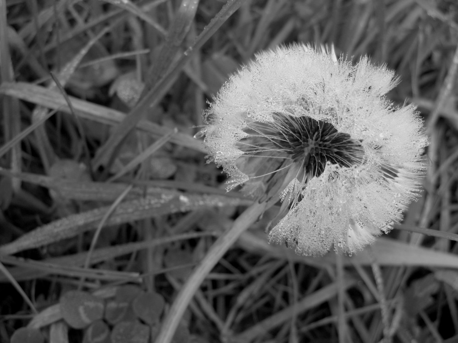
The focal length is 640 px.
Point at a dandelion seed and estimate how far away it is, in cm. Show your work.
Pixel: (319, 145)
Edges: (231, 76), (402, 211)
Span in the image = √((402 − 231)² + (211 − 76)²) = 218 px
Physical span ≈ 3.7 cm
Depth = focal length × physical span ÷ span in the image = 640 × 3.7 ÷ 218 = 10.9 cm
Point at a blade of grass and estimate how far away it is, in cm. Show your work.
Pixel: (100, 227)
Edges: (78, 287), (130, 184)
Span in the image = √((130 − 78)² + (287 − 184)²) = 115 px
Physical span ≈ 2.4 cm
Depth = focal length × physical span ÷ span in the image = 640 × 2.4 ÷ 115 = 13.4 cm
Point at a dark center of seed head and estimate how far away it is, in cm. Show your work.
Pixel: (316, 143)
Edges: (274, 125), (361, 160)
Span in the image = √((361 − 274)² + (160 − 125)²) = 94 px
Physical span ≈ 1.7 cm
Depth = focal length × physical span ÷ span in the image = 640 × 1.7 ÷ 94 = 11.6 cm
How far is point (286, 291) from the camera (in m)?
0.157
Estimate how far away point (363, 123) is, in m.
0.105
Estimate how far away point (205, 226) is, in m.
0.152
